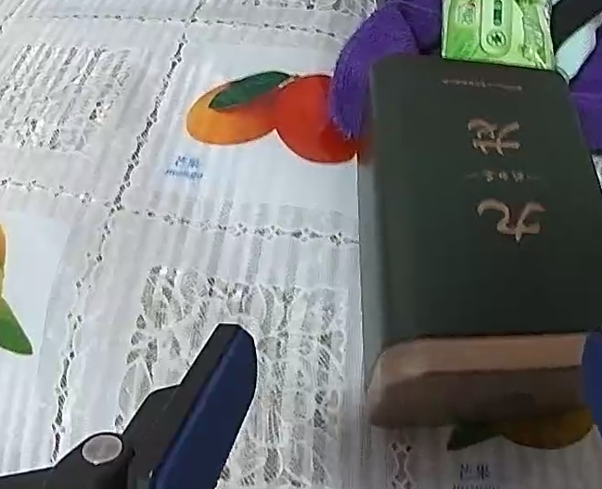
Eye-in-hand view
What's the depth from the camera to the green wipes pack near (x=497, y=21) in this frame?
The camera sees the green wipes pack near (x=497, y=21) at a depth of 0.242 m.
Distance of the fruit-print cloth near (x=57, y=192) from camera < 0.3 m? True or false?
True.
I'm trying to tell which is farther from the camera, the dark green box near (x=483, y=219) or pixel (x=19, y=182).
Comparing how far the dark green box near (x=483, y=219) and pixel (x=19, y=182) are from the camera, the farther is pixel (x=19, y=182).
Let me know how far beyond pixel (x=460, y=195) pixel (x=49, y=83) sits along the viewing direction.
Relative to pixel (x=460, y=195), pixel (x=49, y=83) is further back by 0.106 m.
